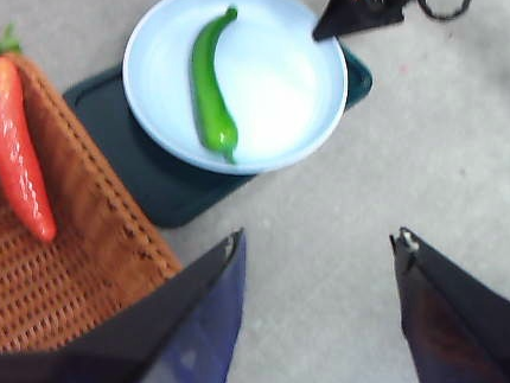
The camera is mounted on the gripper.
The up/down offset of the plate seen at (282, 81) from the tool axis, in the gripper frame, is 6.3 cm down.
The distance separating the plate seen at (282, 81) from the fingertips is 41.6 cm.
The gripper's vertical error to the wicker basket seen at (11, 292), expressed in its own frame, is 16.2 cm down.
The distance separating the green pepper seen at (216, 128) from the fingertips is 34.5 cm.
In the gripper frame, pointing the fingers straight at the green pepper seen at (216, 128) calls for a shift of 9.1 cm left and 8.3 cm down.
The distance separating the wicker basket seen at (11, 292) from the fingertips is 33.8 cm.
